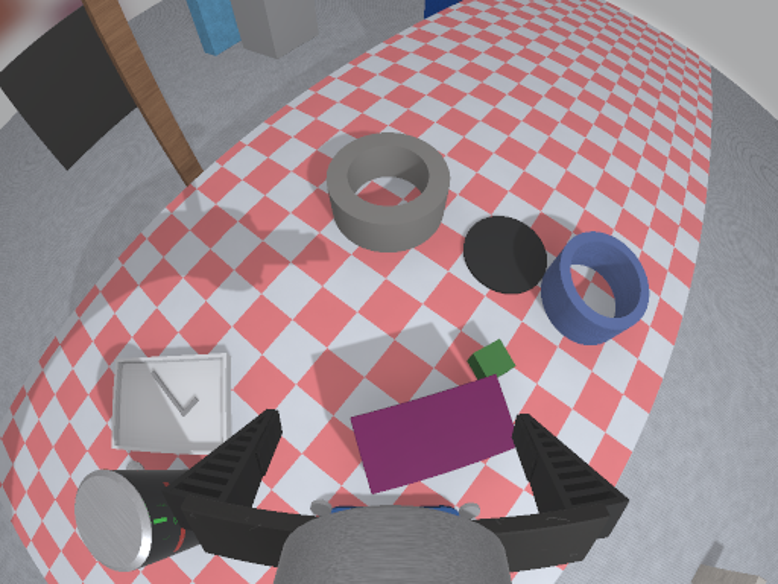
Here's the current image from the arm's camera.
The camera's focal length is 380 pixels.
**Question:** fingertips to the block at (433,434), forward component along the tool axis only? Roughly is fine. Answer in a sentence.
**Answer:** For the fingertips to be even with the block at (433,434), the arm must advance 3 inches.

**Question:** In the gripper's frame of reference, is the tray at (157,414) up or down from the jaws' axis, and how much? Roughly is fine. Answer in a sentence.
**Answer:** In the gripper frame, the vertical correction needed to align with the tray at (157,414) is 4 inches down.

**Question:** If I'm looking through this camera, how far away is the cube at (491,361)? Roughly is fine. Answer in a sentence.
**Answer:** The distance from the camera to the cube at (491,361) is 11 inches.

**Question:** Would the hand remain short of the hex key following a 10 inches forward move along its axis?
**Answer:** No

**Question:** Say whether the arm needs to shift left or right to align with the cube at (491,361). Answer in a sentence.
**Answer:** The lateral correction needed for the cube at (491,361) is to the right.

